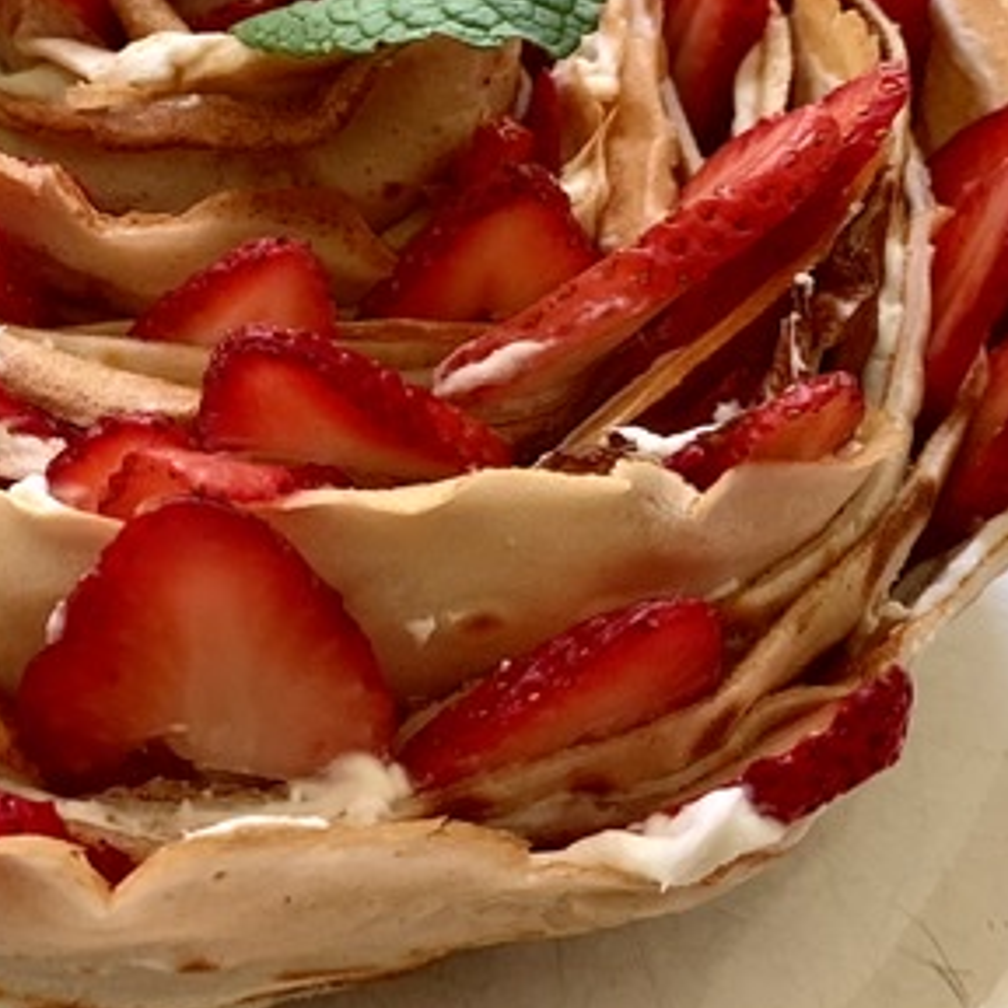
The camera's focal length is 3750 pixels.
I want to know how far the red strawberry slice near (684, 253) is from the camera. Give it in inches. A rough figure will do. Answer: about 16 in
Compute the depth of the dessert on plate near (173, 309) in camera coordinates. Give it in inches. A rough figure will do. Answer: about 16 in
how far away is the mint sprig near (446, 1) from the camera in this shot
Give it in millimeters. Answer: about 413 mm
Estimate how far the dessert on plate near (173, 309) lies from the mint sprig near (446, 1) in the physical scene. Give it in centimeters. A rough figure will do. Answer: about 5 cm
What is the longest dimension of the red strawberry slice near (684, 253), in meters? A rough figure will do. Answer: about 0.06 m
